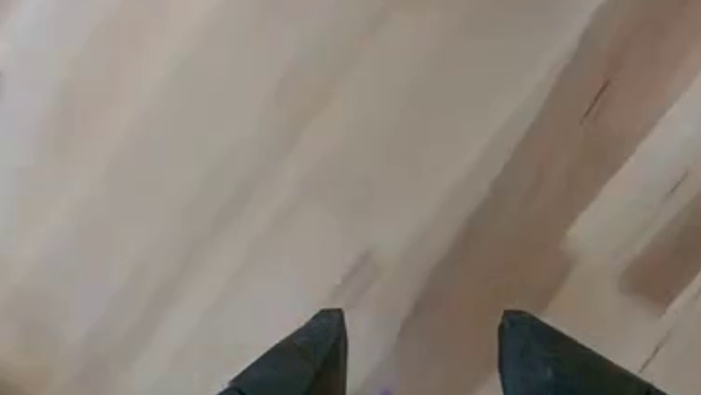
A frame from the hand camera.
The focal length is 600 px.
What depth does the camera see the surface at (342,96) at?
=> 249 millimeters
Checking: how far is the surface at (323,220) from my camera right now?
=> 246 millimeters
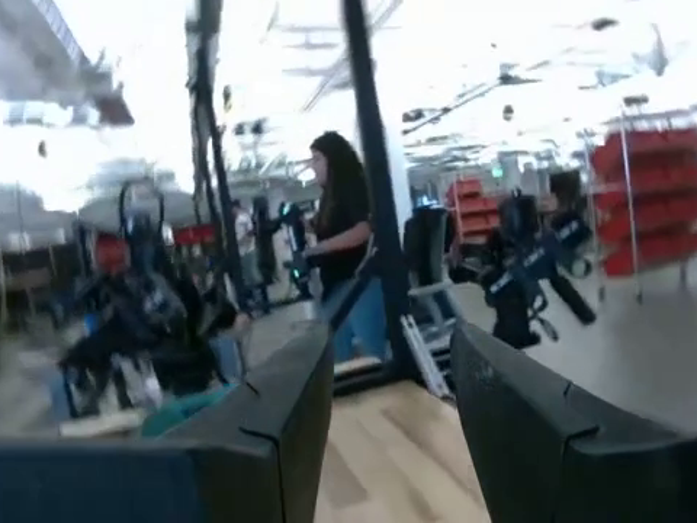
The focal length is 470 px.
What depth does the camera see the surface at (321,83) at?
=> 4379 millimeters
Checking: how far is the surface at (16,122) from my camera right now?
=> 3961 millimeters
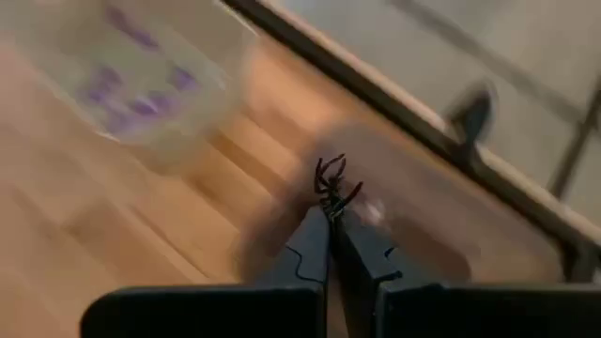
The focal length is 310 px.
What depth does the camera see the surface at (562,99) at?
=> 1528 millimeters
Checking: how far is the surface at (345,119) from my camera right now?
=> 327 millimeters
